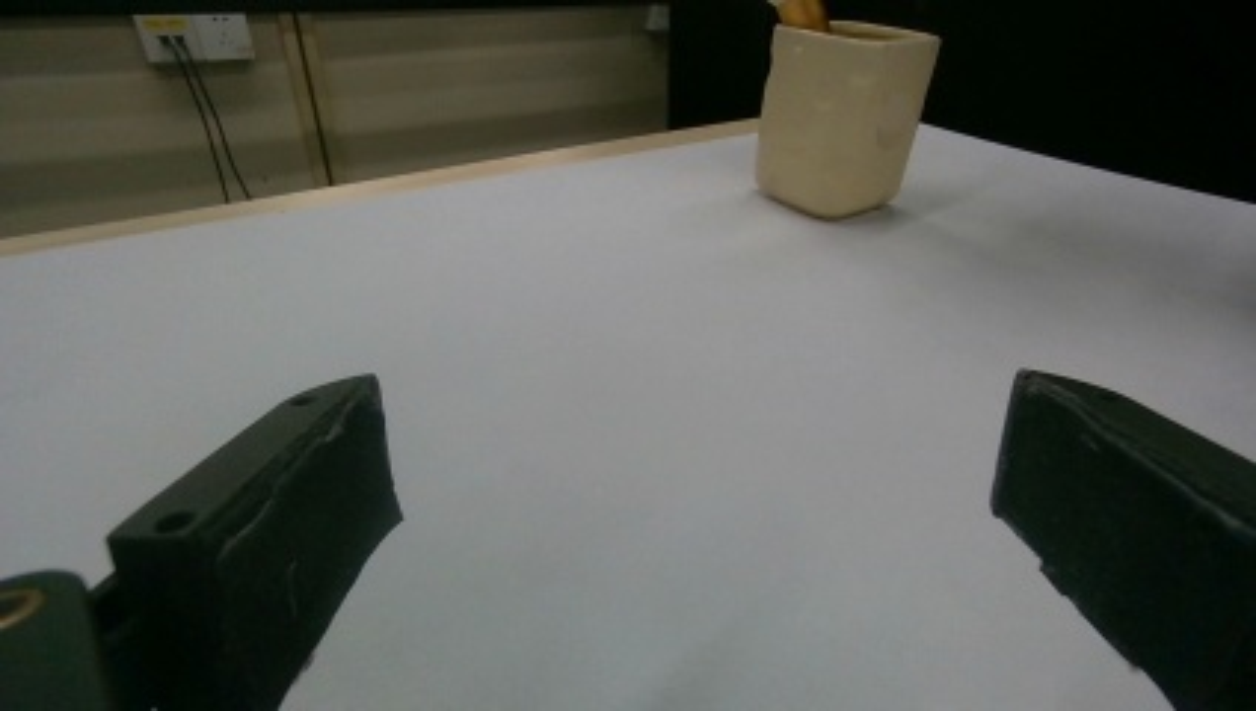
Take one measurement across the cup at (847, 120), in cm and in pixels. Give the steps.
Real size ≈ 9.7 cm
Endpoints: (762, 107), (914, 131)
Size in pixels = √((914 − 762)² + (131 − 107)²) = 154 px
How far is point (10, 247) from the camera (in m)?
0.380
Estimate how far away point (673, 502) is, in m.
0.210
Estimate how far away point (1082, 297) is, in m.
0.348
